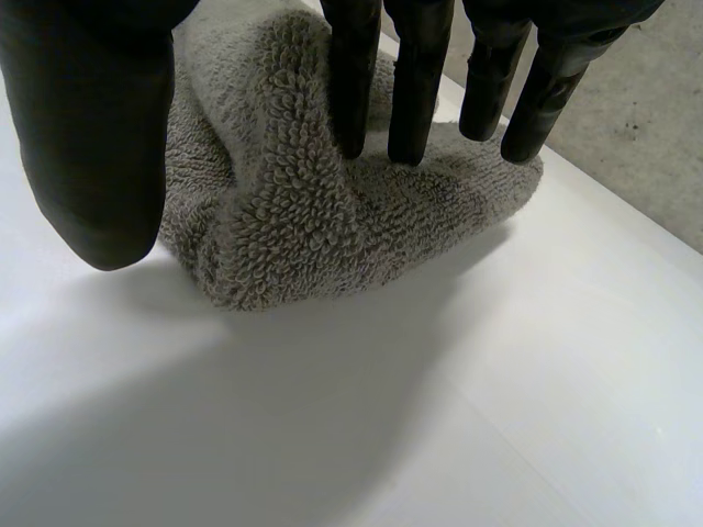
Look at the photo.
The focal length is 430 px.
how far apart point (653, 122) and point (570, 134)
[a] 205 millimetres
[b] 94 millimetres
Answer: b
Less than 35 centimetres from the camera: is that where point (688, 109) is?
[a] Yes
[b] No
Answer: b
